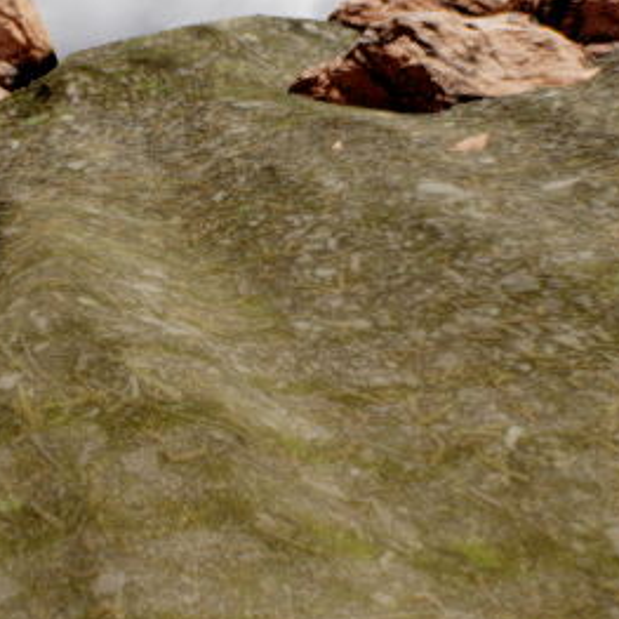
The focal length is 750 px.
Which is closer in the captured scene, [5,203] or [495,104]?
[5,203]

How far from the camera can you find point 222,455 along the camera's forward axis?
18.7m

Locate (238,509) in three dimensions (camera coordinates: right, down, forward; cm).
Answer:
(-171, 447, 1734)

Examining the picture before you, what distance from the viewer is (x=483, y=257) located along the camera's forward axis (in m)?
28.7

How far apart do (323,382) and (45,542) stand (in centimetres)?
997

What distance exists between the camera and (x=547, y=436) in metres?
21.2

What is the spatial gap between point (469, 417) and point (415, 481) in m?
3.09

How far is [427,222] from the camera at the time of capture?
1234 inches

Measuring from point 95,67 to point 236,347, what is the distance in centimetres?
4164

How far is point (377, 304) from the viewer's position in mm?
27622

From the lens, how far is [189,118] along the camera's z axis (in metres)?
49.7

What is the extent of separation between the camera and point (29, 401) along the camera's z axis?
1981 centimetres

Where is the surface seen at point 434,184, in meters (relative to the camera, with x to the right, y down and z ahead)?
(5.35, -5.71, 34.58)

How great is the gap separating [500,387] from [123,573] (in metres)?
12.5

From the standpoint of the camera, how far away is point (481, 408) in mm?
22451

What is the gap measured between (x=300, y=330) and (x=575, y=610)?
12.4m

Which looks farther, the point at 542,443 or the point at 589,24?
the point at 589,24

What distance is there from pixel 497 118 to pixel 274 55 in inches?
1034

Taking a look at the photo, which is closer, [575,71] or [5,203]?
[5,203]

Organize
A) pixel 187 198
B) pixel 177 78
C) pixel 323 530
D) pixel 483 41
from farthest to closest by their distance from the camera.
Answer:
pixel 177 78 → pixel 483 41 → pixel 187 198 → pixel 323 530

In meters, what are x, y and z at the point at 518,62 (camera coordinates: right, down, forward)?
(12.29, -15.07, 46.80)

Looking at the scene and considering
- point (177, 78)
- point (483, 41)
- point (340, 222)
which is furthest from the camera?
point (177, 78)

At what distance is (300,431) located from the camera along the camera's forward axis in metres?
20.9
